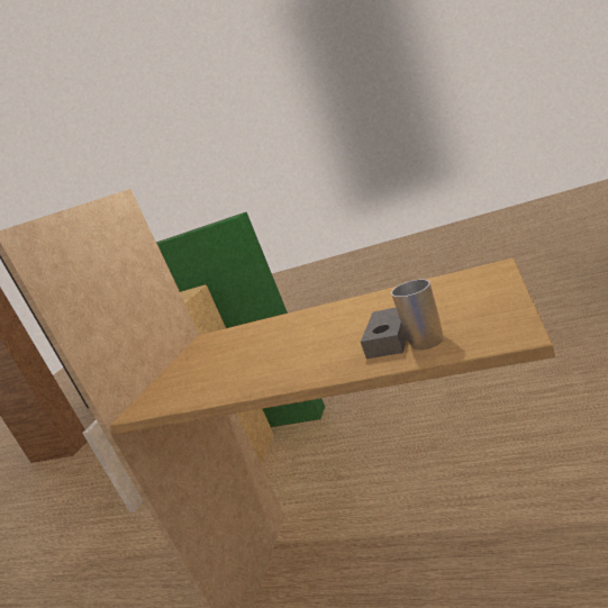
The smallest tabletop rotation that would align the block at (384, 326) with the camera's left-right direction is 71°.
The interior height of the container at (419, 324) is 13.1 centimetres.
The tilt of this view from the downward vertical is 72°.
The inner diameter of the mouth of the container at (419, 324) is 8.4 centimetres.
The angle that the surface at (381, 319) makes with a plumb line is 89°.
